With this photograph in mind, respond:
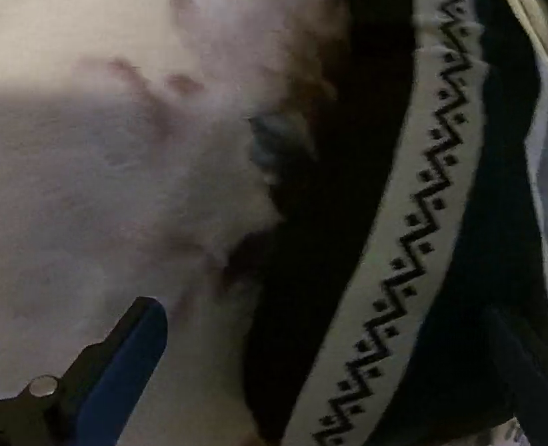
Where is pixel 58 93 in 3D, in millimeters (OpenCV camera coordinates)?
(-68, -38, 110)

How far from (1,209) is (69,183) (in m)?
0.024

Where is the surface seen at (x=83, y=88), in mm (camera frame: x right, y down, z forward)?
(-62, -41, 114)

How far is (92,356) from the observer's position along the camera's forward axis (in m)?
0.086

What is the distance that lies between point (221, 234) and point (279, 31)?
8.5cm

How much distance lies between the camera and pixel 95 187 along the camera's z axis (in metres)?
0.119

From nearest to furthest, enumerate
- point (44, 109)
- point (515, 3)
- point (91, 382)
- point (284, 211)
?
point (91, 382)
point (44, 109)
point (284, 211)
point (515, 3)

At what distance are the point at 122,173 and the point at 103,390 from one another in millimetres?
69

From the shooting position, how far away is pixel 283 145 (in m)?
0.156

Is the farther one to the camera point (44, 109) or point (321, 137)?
point (321, 137)

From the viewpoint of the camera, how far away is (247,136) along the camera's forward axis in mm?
147

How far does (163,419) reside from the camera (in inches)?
5.09

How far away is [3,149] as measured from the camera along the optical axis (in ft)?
0.335

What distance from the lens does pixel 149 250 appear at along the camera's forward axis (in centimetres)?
12.8

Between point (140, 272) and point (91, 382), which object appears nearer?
point (91, 382)

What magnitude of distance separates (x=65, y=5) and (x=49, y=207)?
6.6 cm

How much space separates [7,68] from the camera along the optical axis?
0.326 ft

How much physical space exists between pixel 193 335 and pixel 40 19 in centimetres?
11.7

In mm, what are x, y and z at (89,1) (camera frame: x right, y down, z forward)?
(-65, -72, 112)

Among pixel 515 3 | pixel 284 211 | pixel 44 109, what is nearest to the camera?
pixel 44 109

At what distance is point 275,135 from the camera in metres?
0.154

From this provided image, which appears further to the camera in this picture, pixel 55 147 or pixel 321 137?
pixel 321 137
